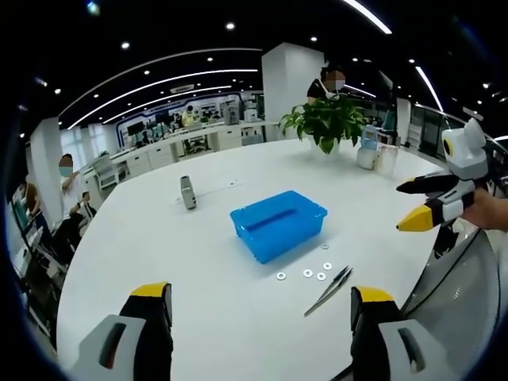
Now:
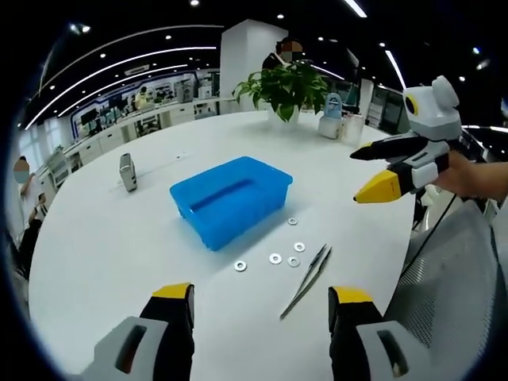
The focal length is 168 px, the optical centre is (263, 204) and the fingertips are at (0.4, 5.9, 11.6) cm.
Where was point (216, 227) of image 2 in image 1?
[266, 246]
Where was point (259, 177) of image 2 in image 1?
[301, 208]
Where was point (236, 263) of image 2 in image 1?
[278, 274]
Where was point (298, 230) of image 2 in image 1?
[329, 253]
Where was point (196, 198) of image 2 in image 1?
[251, 222]
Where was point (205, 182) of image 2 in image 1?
[259, 209]
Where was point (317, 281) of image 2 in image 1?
[337, 293]
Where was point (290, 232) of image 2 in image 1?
[322, 255]
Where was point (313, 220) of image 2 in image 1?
[341, 246]
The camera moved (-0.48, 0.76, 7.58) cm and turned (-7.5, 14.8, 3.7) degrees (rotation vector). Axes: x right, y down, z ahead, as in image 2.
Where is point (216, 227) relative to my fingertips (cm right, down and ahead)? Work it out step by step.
Match in image 1: (266, 246)
Lens distortion: small
With the camera's turn undone = (266, 246) rotated by (7.5, -14.8, -3.7) degrees = (224, 225)
Disparity in x = 224 − 216 = 8 px, too small to triangulate
Depth by eye ≈ 18.7 cm
Right of the camera ≈ -5.5 cm
Down from the camera ≈ 2.6 cm
From the fingertips = (right, down, depth) − fingertips = (-5.5, 2.6, 18.7) − (0.4, 5.9, 11.6) = (-5.9, -3.3, 7.1) cm
Would the fingertips close on that exact spot? no
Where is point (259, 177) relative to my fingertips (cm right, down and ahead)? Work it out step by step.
Match in image 1: (301, 208)
Lens distortion: small
With the camera's turn undone = (301, 208) rotated by (7.5, -14.8, -3.7) degrees = (257, 185)
Disparity in y = 185 − 177 = 8 px, too small to triangulate
Depth by eye ≈ 32.5 cm
Right of the camera ≈ -0.9 cm
Down from the camera ≈ -5.4 cm
From the fingertips = (right, down, depth) − fingertips = (-0.9, -5.4, 32.5) − (0.4, 5.9, 11.6) = (-1.3, -11.3, 20.9) cm
Would the fingertips close on that exact spot? no
